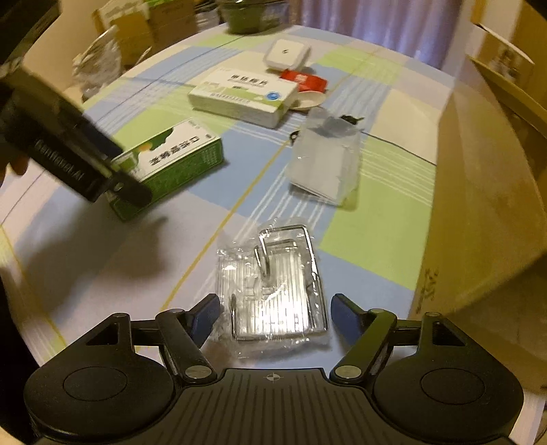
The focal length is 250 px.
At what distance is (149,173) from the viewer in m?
0.190

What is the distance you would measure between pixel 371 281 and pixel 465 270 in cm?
8.1

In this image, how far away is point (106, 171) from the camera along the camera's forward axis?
115 millimetres

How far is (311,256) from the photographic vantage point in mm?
165

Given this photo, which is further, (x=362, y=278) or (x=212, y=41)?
(x=212, y=41)

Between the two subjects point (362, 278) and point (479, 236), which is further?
point (362, 278)

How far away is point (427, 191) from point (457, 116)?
0.095 meters

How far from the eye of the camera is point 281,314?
14.4 cm

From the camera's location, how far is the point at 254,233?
199mm

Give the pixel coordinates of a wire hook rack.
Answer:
[273, 284]

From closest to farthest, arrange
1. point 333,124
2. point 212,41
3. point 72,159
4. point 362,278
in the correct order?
point 72,159 → point 362,278 → point 333,124 → point 212,41

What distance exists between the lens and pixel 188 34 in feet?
3.331

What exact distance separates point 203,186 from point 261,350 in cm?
15.0

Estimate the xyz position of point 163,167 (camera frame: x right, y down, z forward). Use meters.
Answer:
(-0.091, -0.058, 0.194)

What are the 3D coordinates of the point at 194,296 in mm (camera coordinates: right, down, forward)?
(-55, 42, 172)

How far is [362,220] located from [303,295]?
0.097 meters

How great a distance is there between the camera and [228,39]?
1.491 feet

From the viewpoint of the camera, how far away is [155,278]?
177 millimetres
